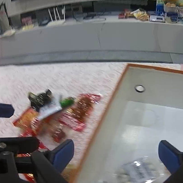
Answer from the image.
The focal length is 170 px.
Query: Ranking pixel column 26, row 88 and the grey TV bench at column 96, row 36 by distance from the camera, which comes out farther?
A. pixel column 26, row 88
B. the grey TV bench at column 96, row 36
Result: B
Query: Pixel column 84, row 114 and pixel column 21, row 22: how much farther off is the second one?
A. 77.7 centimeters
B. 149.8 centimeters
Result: B
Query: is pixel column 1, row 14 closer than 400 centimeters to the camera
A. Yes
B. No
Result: A
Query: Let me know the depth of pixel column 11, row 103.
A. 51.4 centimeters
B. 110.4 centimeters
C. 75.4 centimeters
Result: A
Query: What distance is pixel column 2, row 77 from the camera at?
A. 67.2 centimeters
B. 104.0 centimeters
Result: A
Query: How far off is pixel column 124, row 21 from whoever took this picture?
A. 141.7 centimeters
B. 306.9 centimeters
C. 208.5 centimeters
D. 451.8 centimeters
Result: A
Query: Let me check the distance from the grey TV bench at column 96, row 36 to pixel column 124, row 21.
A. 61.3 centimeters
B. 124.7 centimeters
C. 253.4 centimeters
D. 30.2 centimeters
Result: D
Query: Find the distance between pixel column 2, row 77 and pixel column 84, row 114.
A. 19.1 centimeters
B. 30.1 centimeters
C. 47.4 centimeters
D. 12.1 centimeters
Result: C
